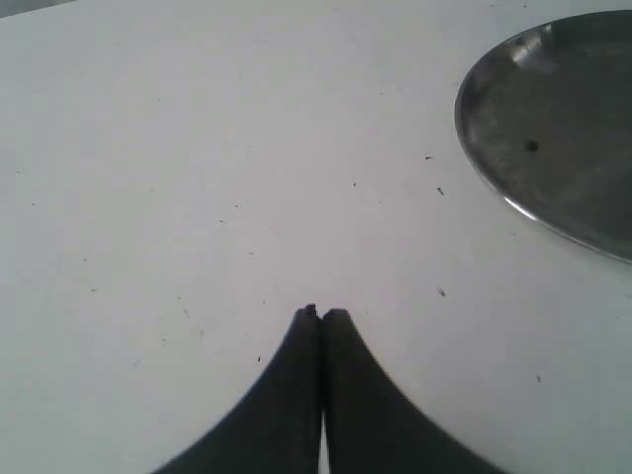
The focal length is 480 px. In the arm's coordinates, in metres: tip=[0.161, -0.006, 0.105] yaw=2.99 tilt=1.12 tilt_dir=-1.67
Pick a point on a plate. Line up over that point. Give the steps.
Plate: pixel (563, 99)
Going straight down, the gripper lands: below the picture
Offset right in the picture ≈ 0.157 m
Offset up in the picture ≈ 0.225 m
Picture right, in the arm's axes = (cos(yaw), sin(yaw)) = (cos(2.99), sin(2.99)) = (-0.989, 0.151)
Picture up, in the arm's axes = (-sin(yaw), cos(yaw)) = (-0.151, -0.989)
Move = offset right · picture right + offset up · picture up = 0.157 · (-0.989, 0.151) + 0.225 · (-0.151, -0.989) = (-0.189, -0.199) m
New position = tip + move = (0.161, -0.006) + (-0.189, -0.199) = (-0.028, -0.205) m
Distance to move = √((-0.189)² + (-0.199)²) = 0.274 m
Lined up before the move (within 0.02 m)? 0.274 ≥ 0.02, so no
